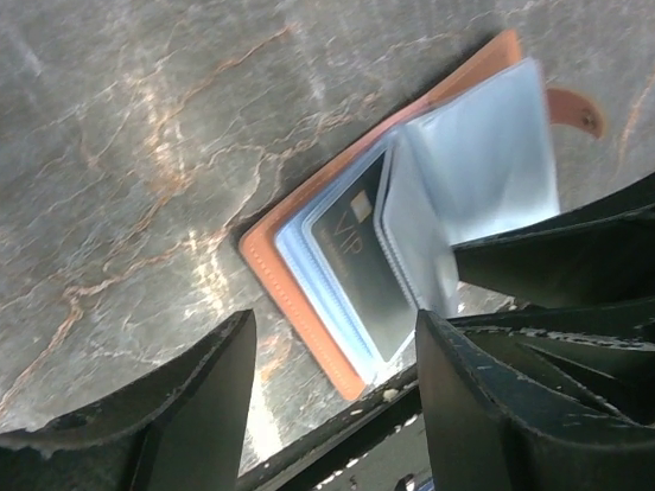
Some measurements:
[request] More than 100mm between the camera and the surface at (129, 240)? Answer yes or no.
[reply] Yes.
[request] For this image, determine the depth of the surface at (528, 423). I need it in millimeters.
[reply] About 69mm.
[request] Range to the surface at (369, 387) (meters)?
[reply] About 0.255m.
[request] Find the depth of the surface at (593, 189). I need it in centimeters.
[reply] About 32.4cm.
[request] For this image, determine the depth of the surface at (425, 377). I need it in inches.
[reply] About 4.9in.
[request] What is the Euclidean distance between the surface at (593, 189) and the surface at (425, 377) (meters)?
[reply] About 0.256m.
